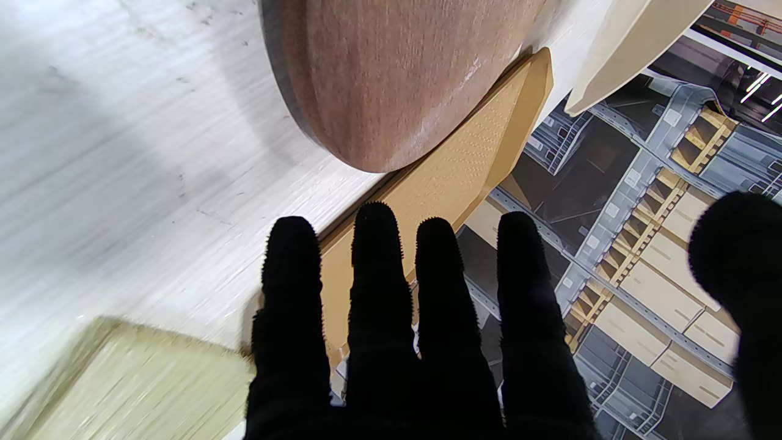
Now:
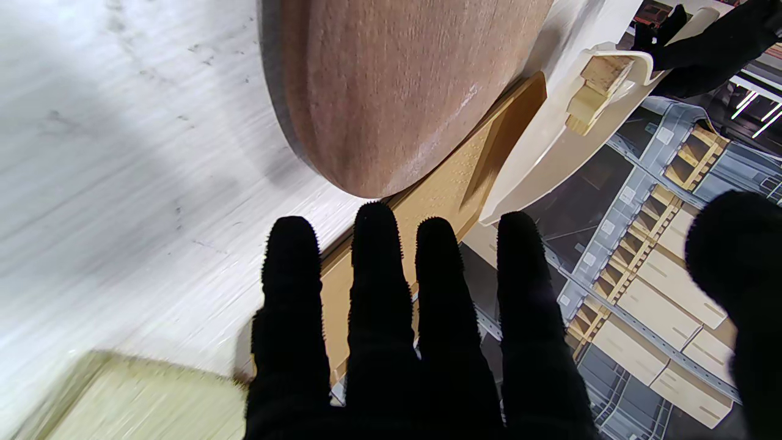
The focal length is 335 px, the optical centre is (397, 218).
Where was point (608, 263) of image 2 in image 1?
[612, 246]
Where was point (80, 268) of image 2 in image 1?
[85, 232]
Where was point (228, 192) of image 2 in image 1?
[230, 161]
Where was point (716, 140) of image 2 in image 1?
[724, 122]
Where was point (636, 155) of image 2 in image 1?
[643, 137]
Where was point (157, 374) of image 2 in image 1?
[165, 343]
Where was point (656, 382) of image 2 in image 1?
[657, 363]
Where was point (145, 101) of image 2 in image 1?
[144, 61]
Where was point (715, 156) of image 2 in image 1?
[722, 138]
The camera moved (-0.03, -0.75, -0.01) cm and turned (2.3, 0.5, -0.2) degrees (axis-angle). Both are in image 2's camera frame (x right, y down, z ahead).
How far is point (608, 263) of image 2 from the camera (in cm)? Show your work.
In image 1: (612, 246)
Lens distortion: small
With the camera's turn undone = (612, 246) rotated by (-2.3, -0.5, 0.2) degrees = (609, 260)
Shift in y = 260 - 263 = -3 px, too small to triangulate
Depth by eye: about 69.4 cm
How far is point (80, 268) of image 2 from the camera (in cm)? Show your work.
In image 1: (85, 232)
Lens distortion: small
With the camera's turn undone = (85, 232) rotated by (-2.3, -0.5, 0.2) degrees = (79, 245)
Shift in y = 245 - 268 = -23 px
Pixels from centre = 245 - 218 = 27 px
Depth = (focal length * move down - pixels from centre * move ahead) / shift = (335 * (-0.75) - 27 * (-0.01)) / (-23) = (-251.25 - (-0.27)) / (-23) = -250.98 / (-23) = 10.9 cm
